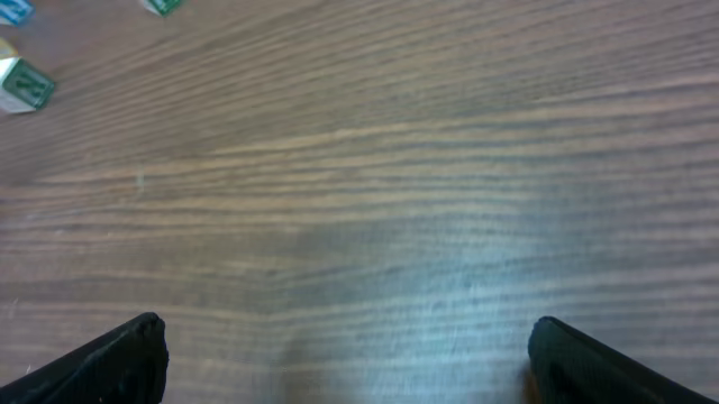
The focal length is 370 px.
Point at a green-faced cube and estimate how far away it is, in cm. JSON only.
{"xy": [26, 84], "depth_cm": 27.6}
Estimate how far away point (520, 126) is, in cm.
15.8
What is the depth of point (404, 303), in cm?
13.8
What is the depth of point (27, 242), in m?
0.218
